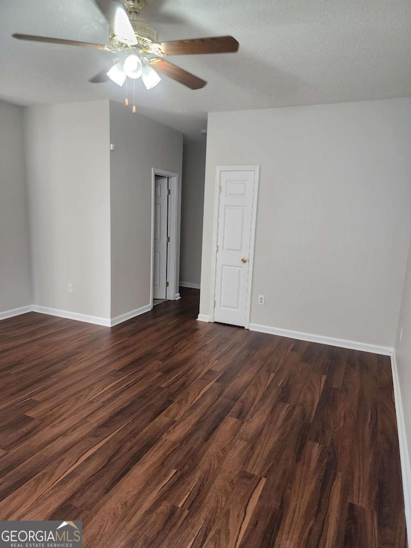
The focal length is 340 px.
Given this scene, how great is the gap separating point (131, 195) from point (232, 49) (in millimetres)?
2889

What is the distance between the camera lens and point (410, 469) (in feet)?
6.27

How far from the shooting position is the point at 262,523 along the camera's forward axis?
1.69 meters

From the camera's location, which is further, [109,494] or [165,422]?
[165,422]

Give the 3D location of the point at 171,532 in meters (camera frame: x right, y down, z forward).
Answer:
(-0.16, 1.21, 1.62)

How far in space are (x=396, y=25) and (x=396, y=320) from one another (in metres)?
2.76

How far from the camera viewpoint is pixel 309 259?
4.08m

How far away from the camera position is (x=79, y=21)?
225cm

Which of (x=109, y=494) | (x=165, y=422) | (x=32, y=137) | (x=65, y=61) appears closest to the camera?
(x=109, y=494)

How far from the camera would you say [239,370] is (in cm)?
332

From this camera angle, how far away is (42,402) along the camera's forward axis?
2.64 meters

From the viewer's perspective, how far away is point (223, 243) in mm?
4547

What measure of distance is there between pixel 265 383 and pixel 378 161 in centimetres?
260

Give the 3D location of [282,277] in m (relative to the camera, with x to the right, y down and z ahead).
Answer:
(0.95, 0.05, 4.25)

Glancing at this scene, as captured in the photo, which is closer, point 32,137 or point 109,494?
point 109,494

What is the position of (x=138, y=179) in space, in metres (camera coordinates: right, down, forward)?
(-0.91, -1.28, 4.66)

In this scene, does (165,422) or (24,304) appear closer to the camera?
(165,422)

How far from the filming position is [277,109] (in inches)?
158

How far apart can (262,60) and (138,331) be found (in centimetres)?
315

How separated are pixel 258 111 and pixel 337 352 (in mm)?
2953

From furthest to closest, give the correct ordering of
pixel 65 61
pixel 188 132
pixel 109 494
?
1. pixel 188 132
2. pixel 65 61
3. pixel 109 494

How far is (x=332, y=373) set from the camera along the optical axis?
132 inches

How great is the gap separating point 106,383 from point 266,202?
8.96 feet
